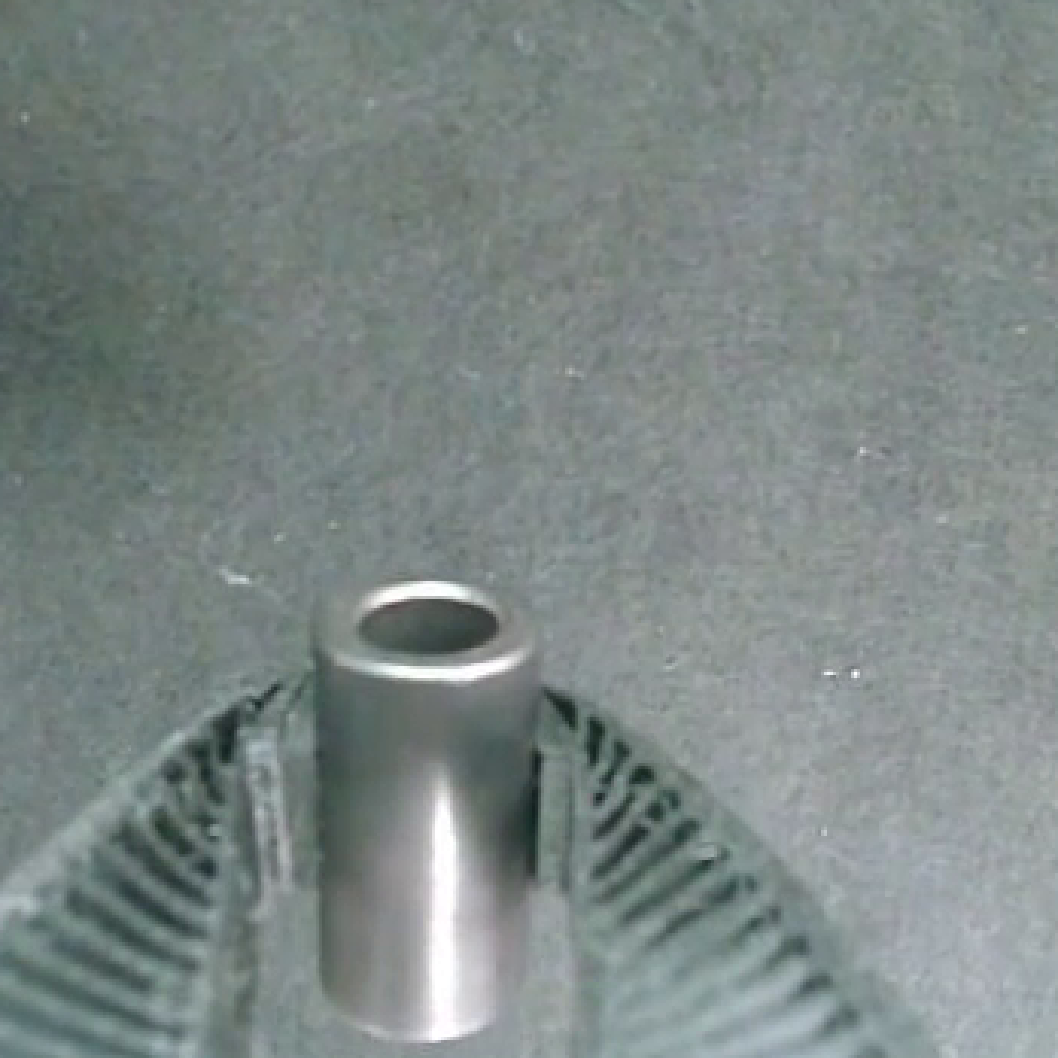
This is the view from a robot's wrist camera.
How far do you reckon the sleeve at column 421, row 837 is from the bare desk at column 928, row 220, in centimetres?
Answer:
Estimated: 13.7 centimetres.
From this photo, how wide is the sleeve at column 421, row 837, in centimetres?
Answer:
The sleeve at column 421, row 837: about 2.0 centimetres.
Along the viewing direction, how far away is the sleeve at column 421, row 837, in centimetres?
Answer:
12.1 centimetres, roughly.
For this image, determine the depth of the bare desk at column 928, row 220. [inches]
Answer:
8.3 inches.
